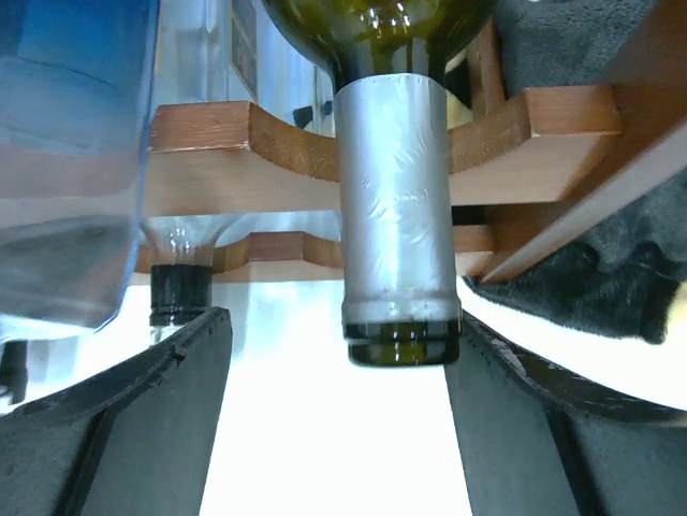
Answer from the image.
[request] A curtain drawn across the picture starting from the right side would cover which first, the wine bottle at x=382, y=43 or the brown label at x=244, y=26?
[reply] The wine bottle
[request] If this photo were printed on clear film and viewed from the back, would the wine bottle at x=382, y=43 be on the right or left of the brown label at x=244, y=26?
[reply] Left
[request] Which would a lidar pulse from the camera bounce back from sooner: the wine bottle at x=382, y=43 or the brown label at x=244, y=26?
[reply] The wine bottle
